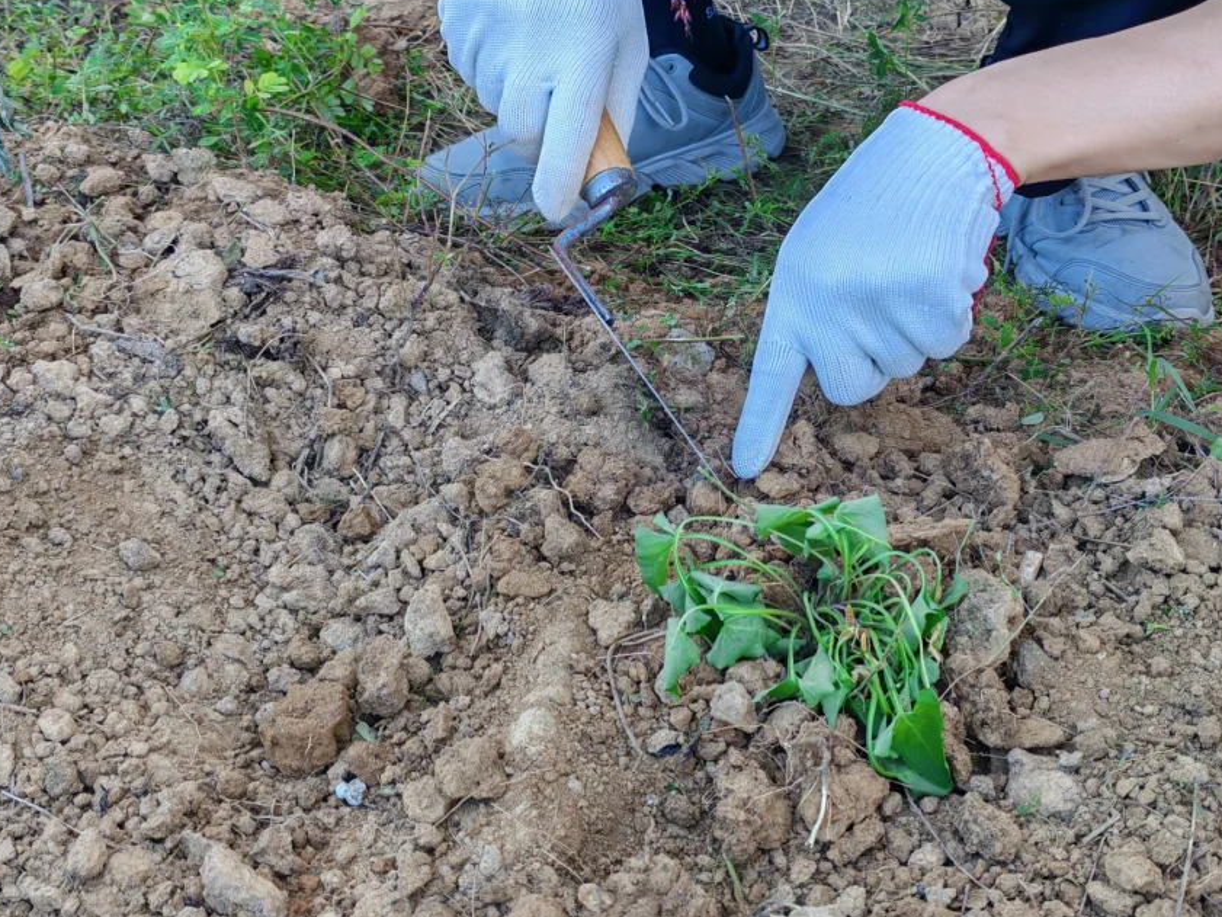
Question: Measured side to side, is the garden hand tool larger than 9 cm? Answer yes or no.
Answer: no

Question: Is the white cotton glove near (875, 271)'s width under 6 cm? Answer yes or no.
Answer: no

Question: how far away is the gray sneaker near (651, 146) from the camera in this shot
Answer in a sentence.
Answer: In this image, the depth of the gray sneaker near (651, 146) is roughly 109.4 cm.

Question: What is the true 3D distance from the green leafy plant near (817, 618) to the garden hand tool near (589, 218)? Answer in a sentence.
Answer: A straight line from the green leafy plant near (817, 618) to the garden hand tool near (589, 218) would be 23.9 cm long.

